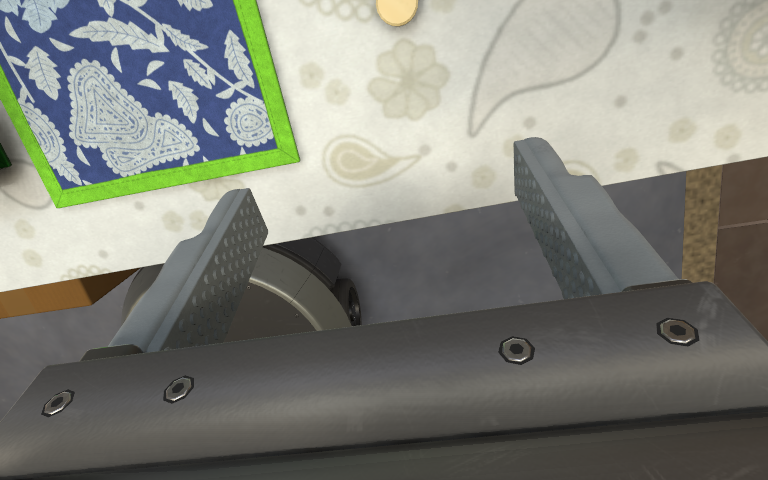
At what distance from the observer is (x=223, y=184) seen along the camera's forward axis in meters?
0.251

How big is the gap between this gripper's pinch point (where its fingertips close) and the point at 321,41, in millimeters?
111

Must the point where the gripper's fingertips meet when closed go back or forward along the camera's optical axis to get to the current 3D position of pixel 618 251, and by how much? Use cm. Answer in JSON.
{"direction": "back", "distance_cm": 6.4}

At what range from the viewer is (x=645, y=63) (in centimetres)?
21.3

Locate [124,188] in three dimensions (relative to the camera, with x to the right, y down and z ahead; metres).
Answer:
(-0.154, -0.031, 0.253)

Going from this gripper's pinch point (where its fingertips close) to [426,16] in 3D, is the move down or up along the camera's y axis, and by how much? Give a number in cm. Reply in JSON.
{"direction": "up", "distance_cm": 9.3}

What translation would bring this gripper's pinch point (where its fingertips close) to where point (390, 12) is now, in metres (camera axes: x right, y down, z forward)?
(0.004, -0.092, 0.054)

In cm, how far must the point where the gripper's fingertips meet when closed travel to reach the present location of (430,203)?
10.0

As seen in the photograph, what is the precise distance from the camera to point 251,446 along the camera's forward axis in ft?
0.180

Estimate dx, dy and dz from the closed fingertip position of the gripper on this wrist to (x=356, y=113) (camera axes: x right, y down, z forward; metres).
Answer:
(-0.014, -0.051, 0.079)

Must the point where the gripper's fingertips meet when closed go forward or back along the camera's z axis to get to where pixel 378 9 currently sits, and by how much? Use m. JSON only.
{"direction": "forward", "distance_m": 0.054}

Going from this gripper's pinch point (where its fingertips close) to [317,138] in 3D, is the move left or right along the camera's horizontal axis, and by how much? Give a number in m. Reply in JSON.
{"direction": "left", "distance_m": 0.036}

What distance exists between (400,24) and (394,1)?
0.010 metres

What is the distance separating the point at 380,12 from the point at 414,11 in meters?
0.016

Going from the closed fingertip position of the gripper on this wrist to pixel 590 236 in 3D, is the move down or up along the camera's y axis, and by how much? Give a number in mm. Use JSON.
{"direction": "down", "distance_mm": 17}

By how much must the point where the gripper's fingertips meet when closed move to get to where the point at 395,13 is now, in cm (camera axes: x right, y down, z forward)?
(0.6, -9.1, 5.4)

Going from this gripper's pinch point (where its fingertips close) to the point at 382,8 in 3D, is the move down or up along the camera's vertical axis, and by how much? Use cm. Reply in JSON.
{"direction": "up", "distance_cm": 9.4}

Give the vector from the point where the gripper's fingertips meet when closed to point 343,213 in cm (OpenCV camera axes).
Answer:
(-2.3, 0.2, 10.2)

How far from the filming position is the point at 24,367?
1310mm
